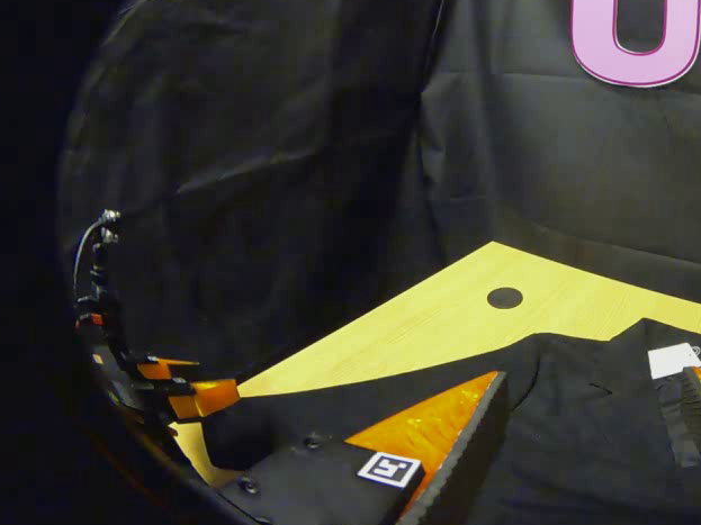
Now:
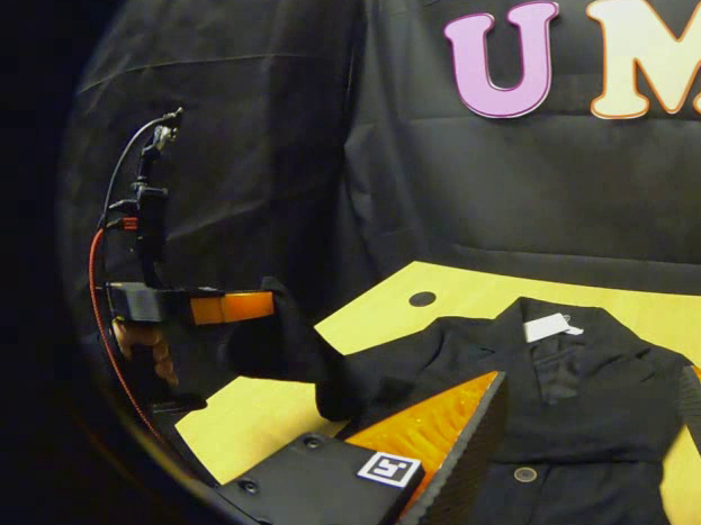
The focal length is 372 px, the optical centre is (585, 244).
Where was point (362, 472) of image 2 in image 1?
on the gripper
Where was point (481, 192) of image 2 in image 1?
[586, 170]
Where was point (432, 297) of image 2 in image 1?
[518, 296]
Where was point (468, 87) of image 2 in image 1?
[587, 43]
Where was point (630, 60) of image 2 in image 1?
out of view
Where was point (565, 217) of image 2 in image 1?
[686, 216]
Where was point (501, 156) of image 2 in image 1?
[615, 131]
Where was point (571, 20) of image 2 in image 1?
out of view
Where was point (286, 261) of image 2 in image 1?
[332, 222]
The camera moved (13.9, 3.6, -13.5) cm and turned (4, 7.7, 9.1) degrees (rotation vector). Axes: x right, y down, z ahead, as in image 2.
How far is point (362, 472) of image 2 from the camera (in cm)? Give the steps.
Match in image 1: it moves with the camera, so can't triangulate
Depth by eye ≈ 5.9 cm
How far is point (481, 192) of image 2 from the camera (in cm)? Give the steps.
Match in image 1: (586, 170)
Lens distortion: too large to triangulate
Depth by eye ≈ 89.5 cm
